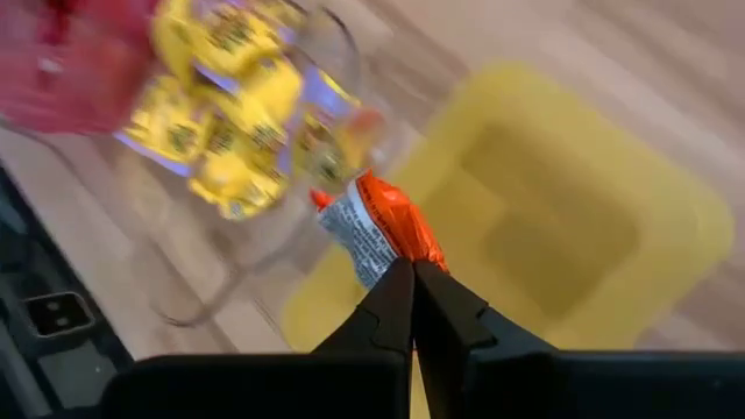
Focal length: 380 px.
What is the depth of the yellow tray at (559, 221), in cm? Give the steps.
True span: about 17.0 cm
Edge pixels: (429, 128), (676, 299)
Span in the image = sqrt((676 - 429)^2 + (299 - 128)^2) = 300 px
Depth = focal length * true span / span in the image = 380 * 17.0 / 300 = 21.5 cm
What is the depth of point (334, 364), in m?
0.034
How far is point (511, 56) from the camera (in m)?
0.236
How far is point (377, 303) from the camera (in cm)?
7.6
